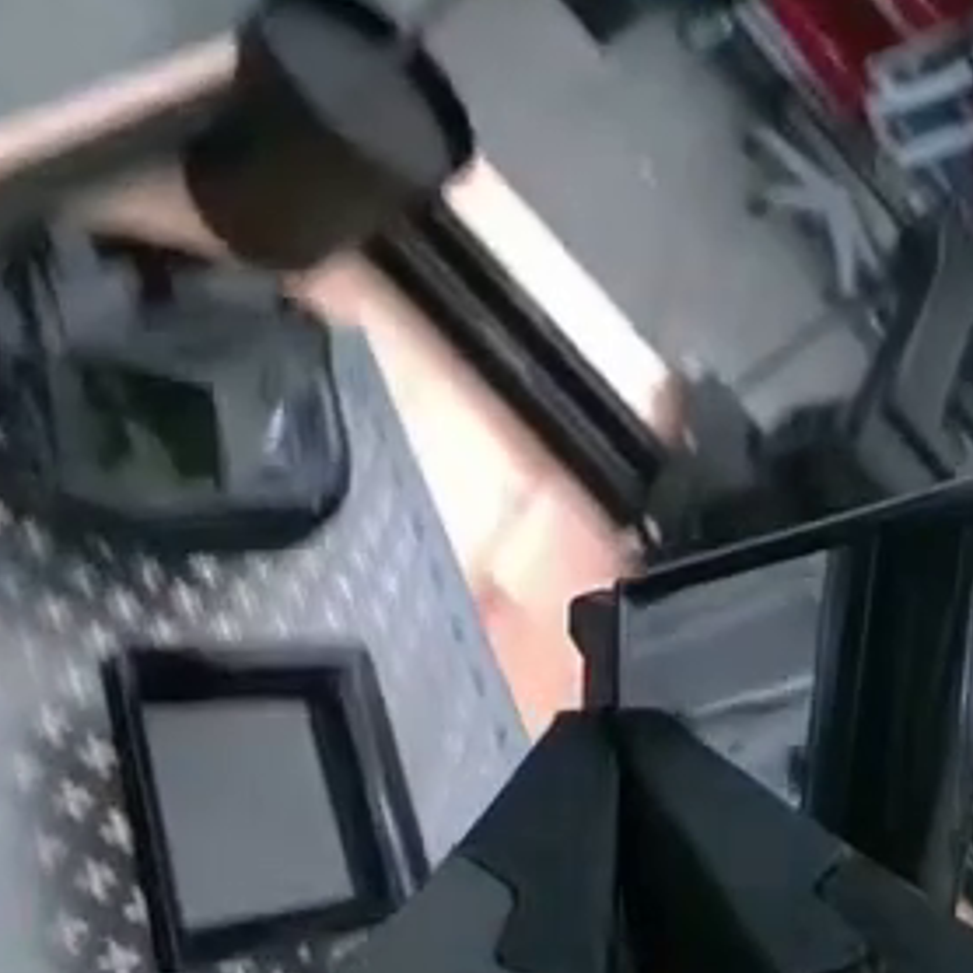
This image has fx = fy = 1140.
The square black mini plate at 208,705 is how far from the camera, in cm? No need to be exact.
About 23 cm.

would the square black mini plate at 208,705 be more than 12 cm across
No.

